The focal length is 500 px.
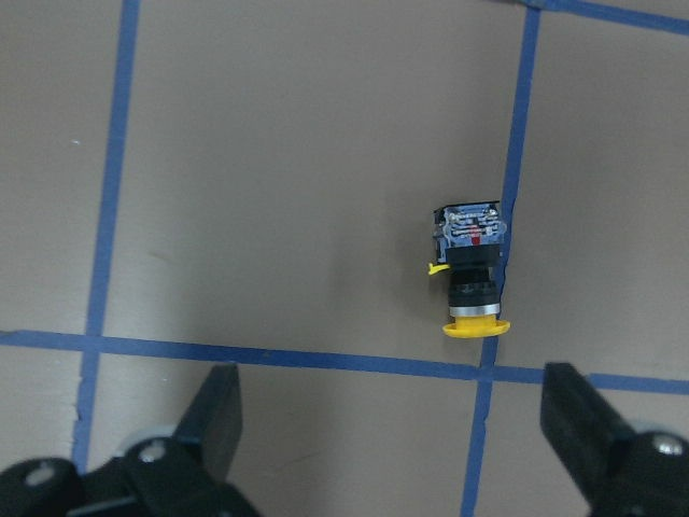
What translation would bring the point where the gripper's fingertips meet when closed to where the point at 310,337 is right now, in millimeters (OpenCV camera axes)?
(-37, 11, 148)

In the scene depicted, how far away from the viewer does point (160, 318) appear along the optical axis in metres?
0.297

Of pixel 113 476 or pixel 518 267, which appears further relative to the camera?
pixel 518 267

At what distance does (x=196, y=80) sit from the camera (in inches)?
11.62

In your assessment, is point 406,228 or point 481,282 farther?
point 406,228

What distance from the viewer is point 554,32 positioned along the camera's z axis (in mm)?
318

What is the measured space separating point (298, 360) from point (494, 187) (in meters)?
0.163

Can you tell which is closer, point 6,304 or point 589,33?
point 6,304

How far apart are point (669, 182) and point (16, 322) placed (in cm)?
41.3

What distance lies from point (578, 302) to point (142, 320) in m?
0.272

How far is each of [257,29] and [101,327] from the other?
198 mm

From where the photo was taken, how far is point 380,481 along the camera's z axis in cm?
31.4

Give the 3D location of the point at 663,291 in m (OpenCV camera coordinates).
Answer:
(0.206, 0.023, 0.333)

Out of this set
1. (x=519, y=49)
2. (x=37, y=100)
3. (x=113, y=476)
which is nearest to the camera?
(x=113, y=476)

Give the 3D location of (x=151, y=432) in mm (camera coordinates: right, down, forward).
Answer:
(-118, 102, 293)

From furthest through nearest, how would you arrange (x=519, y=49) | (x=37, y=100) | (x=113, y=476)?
(x=519, y=49), (x=37, y=100), (x=113, y=476)

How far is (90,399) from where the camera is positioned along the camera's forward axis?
0.963ft

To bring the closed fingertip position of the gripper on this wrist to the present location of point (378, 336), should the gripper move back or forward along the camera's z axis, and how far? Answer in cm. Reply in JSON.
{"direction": "forward", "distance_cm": 15.3}

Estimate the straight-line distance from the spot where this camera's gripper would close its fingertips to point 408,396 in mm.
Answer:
165

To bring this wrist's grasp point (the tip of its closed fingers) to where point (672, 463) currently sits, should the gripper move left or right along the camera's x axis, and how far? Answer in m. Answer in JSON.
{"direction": "right", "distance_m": 0.048}

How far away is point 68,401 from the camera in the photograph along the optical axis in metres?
0.292

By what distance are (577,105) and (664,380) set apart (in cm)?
19.1

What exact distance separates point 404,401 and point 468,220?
120mm

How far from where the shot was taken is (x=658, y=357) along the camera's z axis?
0.334 meters

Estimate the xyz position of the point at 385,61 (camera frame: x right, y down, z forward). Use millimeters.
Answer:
(20, -119, 307)

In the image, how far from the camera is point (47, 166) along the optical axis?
28.7 centimetres

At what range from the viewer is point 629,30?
1.062 ft
